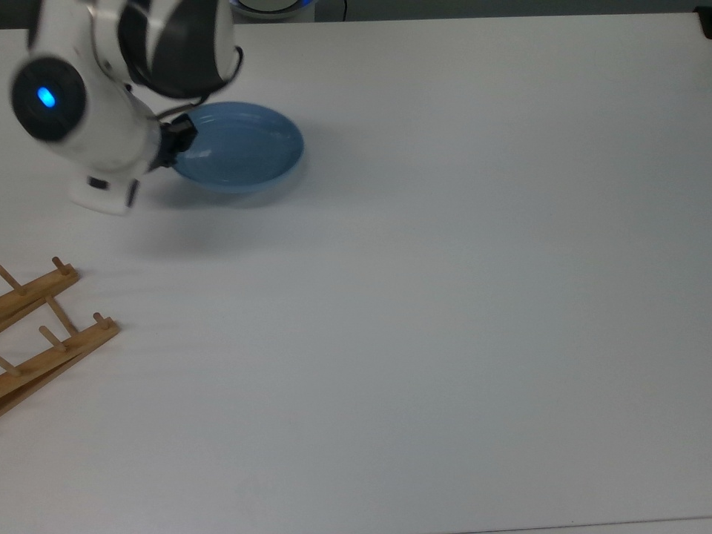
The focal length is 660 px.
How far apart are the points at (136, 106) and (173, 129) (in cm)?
14.0
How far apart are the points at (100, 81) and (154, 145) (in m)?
0.145
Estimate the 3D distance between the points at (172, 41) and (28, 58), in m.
0.120
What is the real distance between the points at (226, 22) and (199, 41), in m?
0.037
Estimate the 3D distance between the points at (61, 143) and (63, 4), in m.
0.123
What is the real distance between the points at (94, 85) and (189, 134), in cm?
26.1
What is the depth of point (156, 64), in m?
0.593
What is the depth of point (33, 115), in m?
0.558
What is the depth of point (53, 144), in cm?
57.4
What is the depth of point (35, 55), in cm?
55.4
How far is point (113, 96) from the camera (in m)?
0.591
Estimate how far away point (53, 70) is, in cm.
55.0
